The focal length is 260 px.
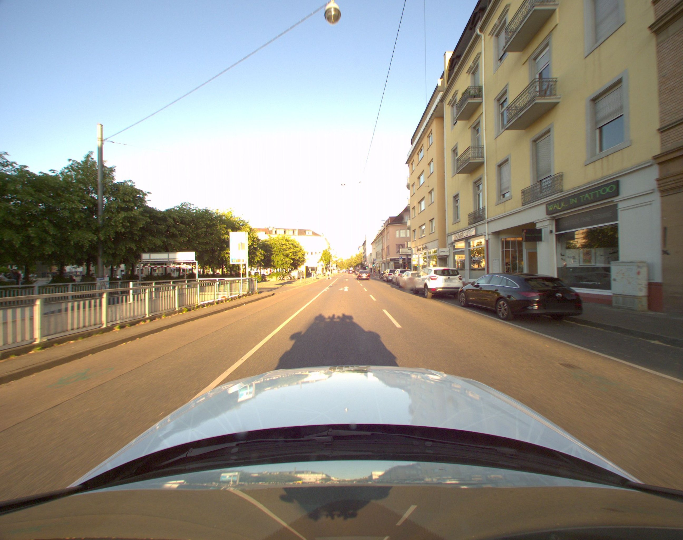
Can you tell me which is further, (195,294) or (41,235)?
(41,235)

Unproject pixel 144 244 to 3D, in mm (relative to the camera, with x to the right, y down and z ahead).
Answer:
(-14126, -1662, 17907)

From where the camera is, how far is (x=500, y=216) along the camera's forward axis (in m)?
15.1

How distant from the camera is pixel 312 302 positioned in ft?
40.6

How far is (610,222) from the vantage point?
359 inches

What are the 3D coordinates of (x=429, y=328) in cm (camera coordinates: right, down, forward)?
(212, 151, 654)

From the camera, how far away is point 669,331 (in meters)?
5.48

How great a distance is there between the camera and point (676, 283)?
7.07 metres

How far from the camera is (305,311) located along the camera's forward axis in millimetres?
9685

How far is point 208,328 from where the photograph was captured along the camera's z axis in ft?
23.3

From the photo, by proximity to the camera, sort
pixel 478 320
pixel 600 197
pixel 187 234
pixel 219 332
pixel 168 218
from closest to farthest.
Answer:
pixel 219 332, pixel 478 320, pixel 600 197, pixel 168 218, pixel 187 234

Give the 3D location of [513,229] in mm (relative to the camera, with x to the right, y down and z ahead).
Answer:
(10142, -2355, 15517)

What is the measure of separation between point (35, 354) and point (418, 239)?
3270cm

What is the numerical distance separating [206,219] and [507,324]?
2512 cm

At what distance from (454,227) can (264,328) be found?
19681 millimetres

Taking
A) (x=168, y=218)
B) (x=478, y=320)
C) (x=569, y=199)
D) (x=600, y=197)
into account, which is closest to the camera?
(x=478, y=320)

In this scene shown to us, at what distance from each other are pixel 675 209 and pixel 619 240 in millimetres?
1658

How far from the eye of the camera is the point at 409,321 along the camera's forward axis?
7448 mm

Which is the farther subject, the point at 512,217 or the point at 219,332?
the point at 512,217

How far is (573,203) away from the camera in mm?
10244

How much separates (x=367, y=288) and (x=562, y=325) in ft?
47.9

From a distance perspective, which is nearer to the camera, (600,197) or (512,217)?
(600,197)

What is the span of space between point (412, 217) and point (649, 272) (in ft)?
95.8
